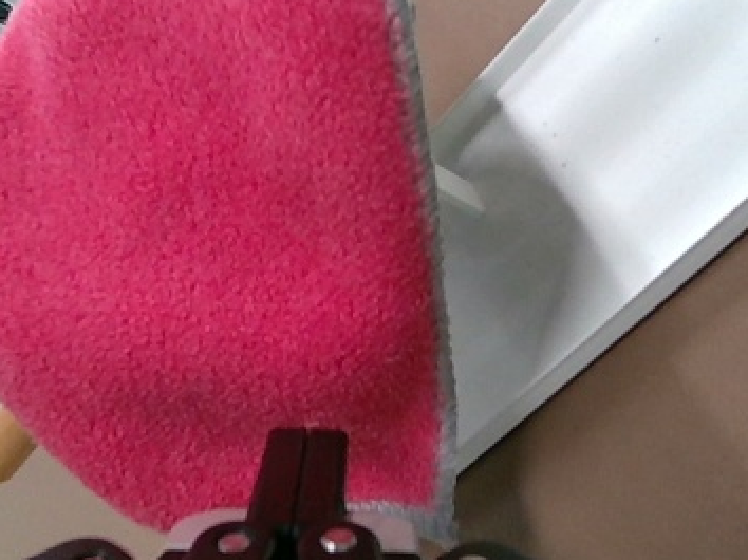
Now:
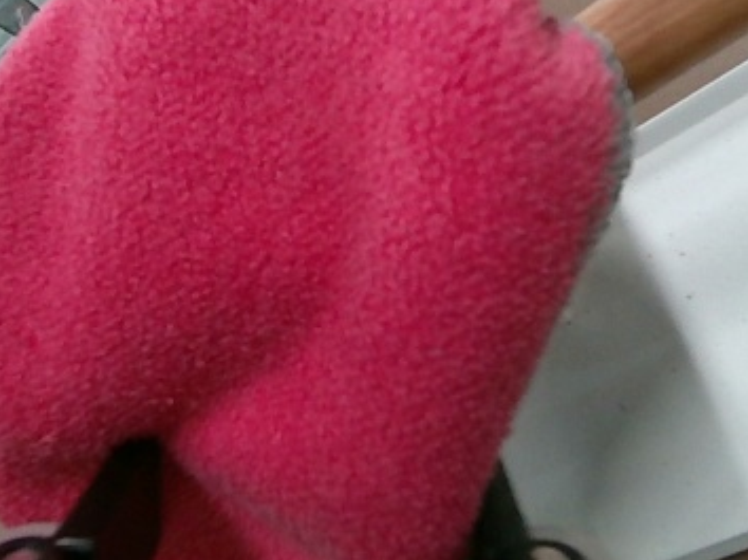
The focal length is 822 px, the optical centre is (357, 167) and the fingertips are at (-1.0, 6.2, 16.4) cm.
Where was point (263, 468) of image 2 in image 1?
[248, 323]
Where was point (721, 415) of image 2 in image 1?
[598, 241]
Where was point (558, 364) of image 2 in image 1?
[480, 247]
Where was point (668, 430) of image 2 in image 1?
[564, 267]
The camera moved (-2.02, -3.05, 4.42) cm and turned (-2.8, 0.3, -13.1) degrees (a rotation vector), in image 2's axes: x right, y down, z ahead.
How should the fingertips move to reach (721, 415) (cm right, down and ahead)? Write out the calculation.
Match in image 1: (598, 241)
Lens distortion: small
With the camera's turn undone = (598, 241) rotated by (2.8, -0.3, 13.1) degrees = (574, 253)
Parallax in y = 253 - 415 = -162 px
Pixels from centre = 253 - 167 = 86 px
Depth = (focal length * move down - pixels from centre * move ahead) / parallax = (822 * (-3.05) - 86 * 4.42) / (-162) = (-2507.1 - 380.12) / (-162) = -2887.22 / (-162) = 17.8 cm
Right of the camera = (x - centre x) * depth / focal length = (721 - 357) * 17.8 / 822 = 7.9 cm
Down from the camera = (y - centre y) * depth / focal length = (415 - 167) * 17.8 / 822 = 5.4 cm
Offset = (right, down, depth) - fingertips = (7.9, 5.4, 17.8) - (-1.0, 6.2, 16.4) = (8.9, -0.8, 1.4) cm
Between the fingers? no
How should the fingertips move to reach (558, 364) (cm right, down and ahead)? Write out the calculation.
Match in image 1: (480, 247)
Lens distortion: small
With the camera's turn undone = (480, 247) rotated by (2.8, -0.3, 13.1) degrees = (458, 232)
Parallax in y = 232 - 364 = -132 px
Pixels from centre = 232 - 167 = 65 px
Depth = (focal length * move down - pixels from centre * move ahead) / parallax = (822 * (-3.05) - 65 * 4.42) / (-132) = (-2507.1 - 287.3) / (-132) = -2794.4 / (-132) = 21.2 cm
Right of the camera = (x - centre x) * depth / focal length = (558 - 357) * 21.2 / 822 = 5.2 cm
Down from the camera = (y - centre y) * depth / focal length = (364 - 167) * 21.2 / 822 = 5.1 cm
Offset = (right, down, depth) - fingertips = (5.2, 5.1, 21.2) - (-1.0, 6.2, 16.4) = (6.2, -1.1, 4.8) cm
Between the fingers? no
